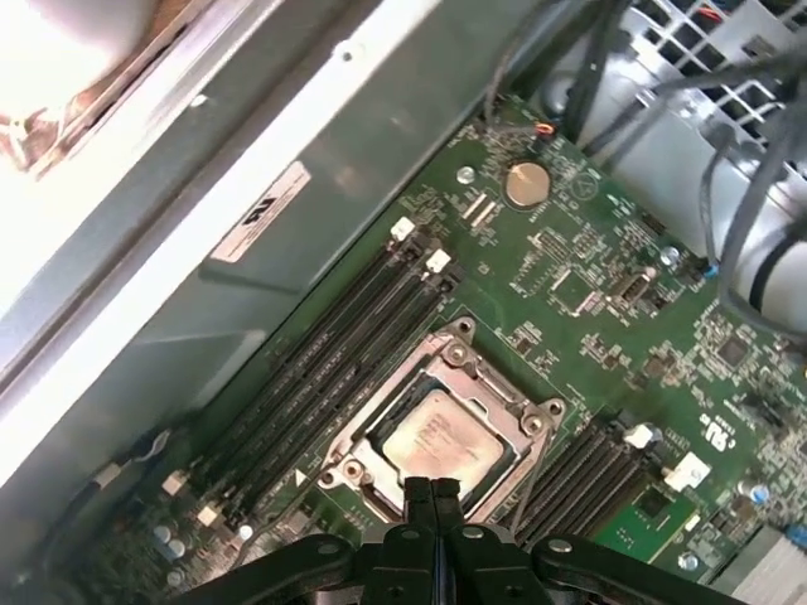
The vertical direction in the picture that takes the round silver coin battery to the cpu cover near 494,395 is down.
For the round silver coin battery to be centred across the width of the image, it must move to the left.
